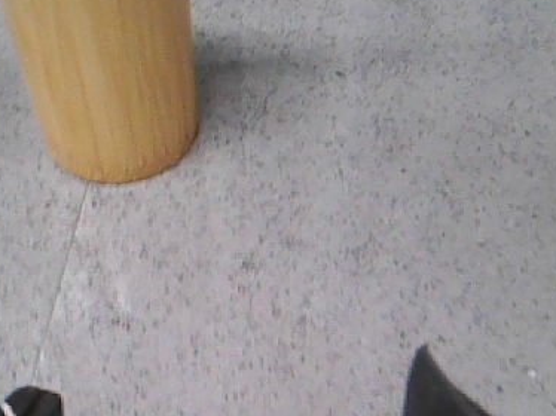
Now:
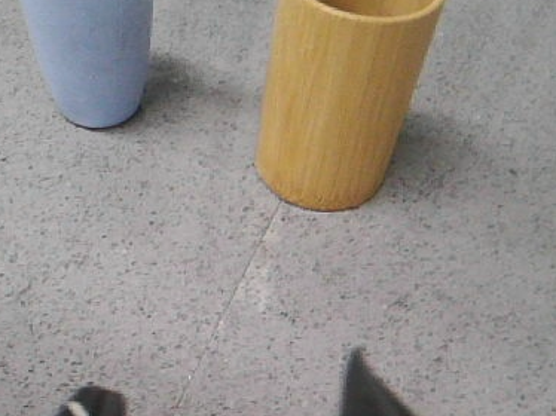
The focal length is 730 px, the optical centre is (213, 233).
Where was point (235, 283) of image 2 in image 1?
[50, 300]
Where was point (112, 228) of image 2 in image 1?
out of view
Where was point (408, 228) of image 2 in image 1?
[238, 172]
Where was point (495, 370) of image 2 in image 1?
[367, 312]
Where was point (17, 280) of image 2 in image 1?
out of view
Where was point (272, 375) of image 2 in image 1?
[114, 403]
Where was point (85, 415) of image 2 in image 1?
on the gripper
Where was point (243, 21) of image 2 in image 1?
out of view
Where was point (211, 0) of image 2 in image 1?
out of view
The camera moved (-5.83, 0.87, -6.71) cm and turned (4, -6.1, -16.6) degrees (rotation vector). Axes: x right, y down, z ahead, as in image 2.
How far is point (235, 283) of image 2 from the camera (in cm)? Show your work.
In image 1: (50, 300)
Lens distortion: small
With the camera's turn undone = (50, 300) rotated by (-4, 6.1, 16.6) degrees = (109, 311)
Shift in x = 109 - 235 = -126 px
Pixels from centre = 109 - 213 = -104 px
Depth = (focal length · move right - pixels from centre · move ahead) / shift = (730 · (-5.83) - (-104) · (-6.71)) / (-126) = (-4255.9 - 697.84) / (-126) = -4953.74 / (-126) = 39.3 cm
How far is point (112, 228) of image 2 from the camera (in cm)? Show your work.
In image 1: out of view, so can't triangulate
Depth ≈ 41.5 cm
